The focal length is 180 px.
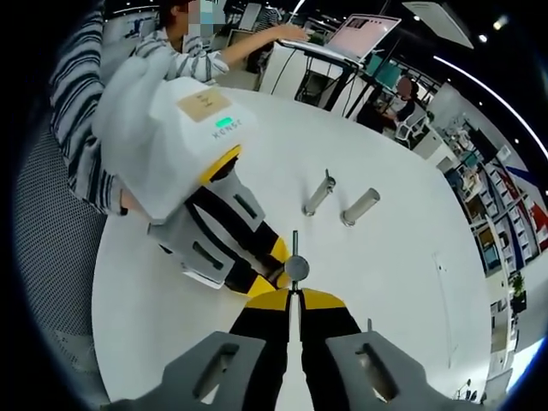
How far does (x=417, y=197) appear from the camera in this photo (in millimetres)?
397

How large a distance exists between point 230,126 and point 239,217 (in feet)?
0.28

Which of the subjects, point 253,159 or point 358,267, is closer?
point 358,267

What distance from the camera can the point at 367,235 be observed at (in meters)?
0.26

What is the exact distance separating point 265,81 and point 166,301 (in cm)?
216.4

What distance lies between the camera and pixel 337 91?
0.65 metres

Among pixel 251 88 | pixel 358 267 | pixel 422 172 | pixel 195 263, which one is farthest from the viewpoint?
pixel 251 88

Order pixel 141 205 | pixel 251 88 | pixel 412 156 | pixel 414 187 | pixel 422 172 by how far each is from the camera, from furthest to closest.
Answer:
pixel 251 88 > pixel 412 156 > pixel 422 172 > pixel 414 187 > pixel 141 205

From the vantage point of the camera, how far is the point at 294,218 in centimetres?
23.0

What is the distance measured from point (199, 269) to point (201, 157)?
0.262ft

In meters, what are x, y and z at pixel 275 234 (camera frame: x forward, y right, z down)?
(0.163, -0.008, 0.022)

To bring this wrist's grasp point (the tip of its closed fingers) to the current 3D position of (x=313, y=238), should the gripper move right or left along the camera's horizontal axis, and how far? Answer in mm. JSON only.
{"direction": "right", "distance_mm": 33}

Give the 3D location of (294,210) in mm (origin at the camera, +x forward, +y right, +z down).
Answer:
(237, 13, 1)

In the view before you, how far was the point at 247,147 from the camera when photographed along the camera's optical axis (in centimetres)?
27.6

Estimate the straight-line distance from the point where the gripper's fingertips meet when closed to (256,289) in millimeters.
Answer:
28

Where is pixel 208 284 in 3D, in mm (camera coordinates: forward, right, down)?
(117, -56, 55)

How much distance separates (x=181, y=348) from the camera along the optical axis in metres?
0.11

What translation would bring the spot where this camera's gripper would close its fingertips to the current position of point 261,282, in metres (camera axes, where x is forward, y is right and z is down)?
(0.013, -0.023, -0.003)

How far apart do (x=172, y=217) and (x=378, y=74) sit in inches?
73.86

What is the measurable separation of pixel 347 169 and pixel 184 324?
0.35 metres

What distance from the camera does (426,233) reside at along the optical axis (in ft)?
1.07

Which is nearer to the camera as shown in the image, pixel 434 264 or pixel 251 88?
pixel 434 264

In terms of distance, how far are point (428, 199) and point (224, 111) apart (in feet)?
1.94

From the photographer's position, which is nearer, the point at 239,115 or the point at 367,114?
the point at 239,115

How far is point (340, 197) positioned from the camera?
281 mm

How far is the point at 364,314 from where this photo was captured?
0.18 meters

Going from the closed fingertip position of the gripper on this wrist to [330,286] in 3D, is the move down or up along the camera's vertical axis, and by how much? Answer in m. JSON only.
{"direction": "down", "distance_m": 0.028}
